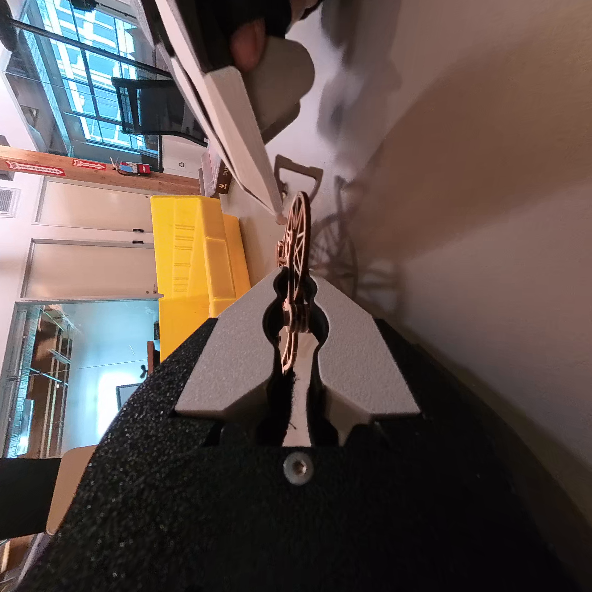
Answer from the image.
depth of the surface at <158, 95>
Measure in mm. 1556mm
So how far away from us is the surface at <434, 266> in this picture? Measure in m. 0.096m
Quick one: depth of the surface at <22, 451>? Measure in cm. 294.8cm
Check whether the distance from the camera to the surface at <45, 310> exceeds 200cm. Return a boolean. true
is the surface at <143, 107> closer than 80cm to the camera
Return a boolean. false
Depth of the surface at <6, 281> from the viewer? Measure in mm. 3171mm
